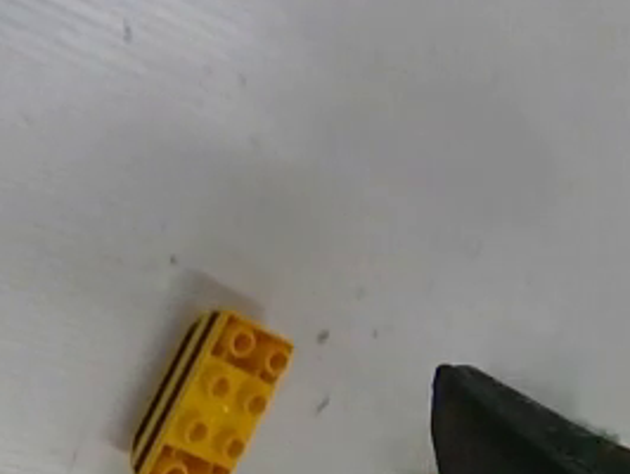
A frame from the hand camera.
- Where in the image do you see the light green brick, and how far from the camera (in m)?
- I don't see the light green brick anywhere in the frame.
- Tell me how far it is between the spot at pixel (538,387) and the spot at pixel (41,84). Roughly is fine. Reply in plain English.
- The distance from the spot at pixel (538,387) to the spot at pixel (41,84) is 0.26 m.
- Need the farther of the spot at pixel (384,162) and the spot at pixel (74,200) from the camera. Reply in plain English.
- In this photo, of the spot at pixel (384,162) and the spot at pixel (74,200), the more distant one is the spot at pixel (384,162).
